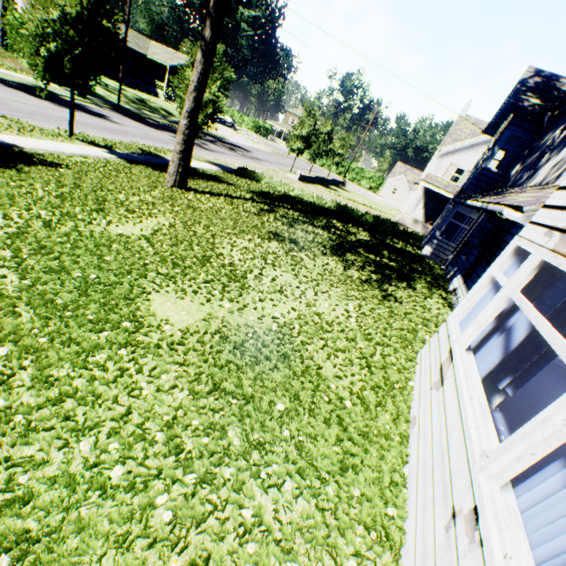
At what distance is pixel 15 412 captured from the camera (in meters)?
2.42

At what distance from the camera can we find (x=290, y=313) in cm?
540

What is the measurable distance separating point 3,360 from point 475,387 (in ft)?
16.3

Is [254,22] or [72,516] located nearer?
[72,516]

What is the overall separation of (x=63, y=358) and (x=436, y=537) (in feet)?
12.3

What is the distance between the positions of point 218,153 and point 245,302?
941 inches

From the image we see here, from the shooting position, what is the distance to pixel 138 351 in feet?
11.3

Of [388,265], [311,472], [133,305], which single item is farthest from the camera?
[388,265]

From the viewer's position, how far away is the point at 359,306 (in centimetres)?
652

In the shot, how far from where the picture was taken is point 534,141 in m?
11.6

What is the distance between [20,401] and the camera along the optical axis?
256cm

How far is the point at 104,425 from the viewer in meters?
2.59

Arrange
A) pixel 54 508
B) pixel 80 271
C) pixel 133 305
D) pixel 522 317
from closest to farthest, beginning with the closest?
pixel 54 508, pixel 522 317, pixel 133 305, pixel 80 271

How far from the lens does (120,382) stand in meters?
2.92

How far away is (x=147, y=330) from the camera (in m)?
3.79

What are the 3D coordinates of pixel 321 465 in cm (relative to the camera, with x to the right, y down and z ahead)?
(38, 181, 281)

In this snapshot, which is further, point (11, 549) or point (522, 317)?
point (522, 317)

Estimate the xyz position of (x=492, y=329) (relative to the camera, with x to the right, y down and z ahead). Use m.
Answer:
(2.99, 0.66, 4.04)

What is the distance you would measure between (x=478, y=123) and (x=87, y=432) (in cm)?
4063

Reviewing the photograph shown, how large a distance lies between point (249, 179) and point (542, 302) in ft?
62.2

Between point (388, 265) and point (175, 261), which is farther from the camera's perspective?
point (388, 265)

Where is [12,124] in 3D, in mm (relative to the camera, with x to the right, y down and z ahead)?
(-10770, -6328, 11281)

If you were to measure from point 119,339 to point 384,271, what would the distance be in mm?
7919
